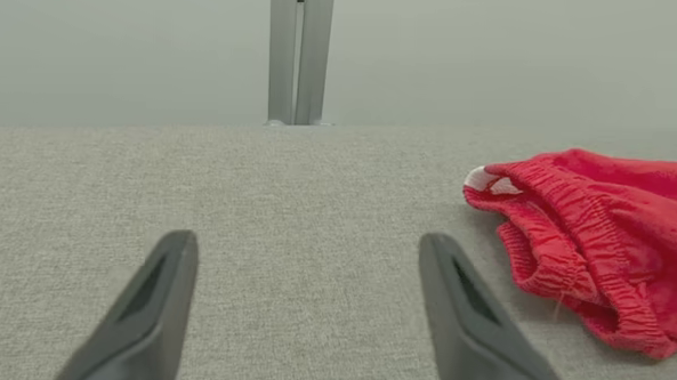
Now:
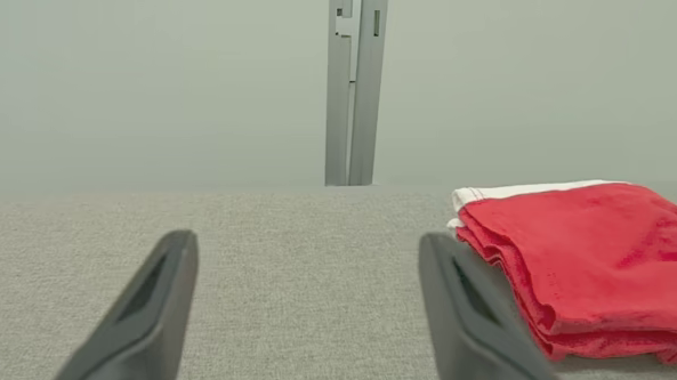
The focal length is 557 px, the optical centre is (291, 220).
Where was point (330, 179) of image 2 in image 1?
[274, 113]
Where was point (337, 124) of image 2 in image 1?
[282, 49]
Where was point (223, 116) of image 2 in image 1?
[146, 35]
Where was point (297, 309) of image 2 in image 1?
[203, 305]
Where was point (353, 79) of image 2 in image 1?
out of view
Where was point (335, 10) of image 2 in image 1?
out of view
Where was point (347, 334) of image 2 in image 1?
[267, 344]
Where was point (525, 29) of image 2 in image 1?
out of view
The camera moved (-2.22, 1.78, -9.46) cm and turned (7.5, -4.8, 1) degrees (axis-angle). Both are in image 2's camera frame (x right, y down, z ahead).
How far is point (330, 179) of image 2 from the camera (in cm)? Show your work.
Same point in image 1: (274, 113)
Lens distortion: small
Without the rotation = (274, 113) rotated by (-7.5, 4.8, -1) degrees = (319, 187)
Shift in x = 319 − 330 = -11 px
Pixels from centre = 319 − 291 = 28 px
Depth = (focal length × move right − pixels from centre × move ahead) / shift = (557 × (-2.22) − 28 × (-9.46)) / (-11) = (-1236.54 − (-264.88)) / (-11) = -971.66 / (-11) = 88.3 cm
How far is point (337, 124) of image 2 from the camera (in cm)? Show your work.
Same point in image 1: (282, 49)
Lens distortion: small
Without the rotation = (282, 49) rotated by (-7.5, 4.8, -1) degrees = (326, 126)
Shift in x = 326 − 337 = -11 px
Pixels from centre = 326 − 291 = 35 px
Depth = (focal length × move right − pixels from centre × move ahead) / shift = (557 × (-2.22) − 35 × (-9.46)) / (-11) = (-1236.54 − (-331.1)) / (-11) = -905.44 / (-11) = 82.3 cm
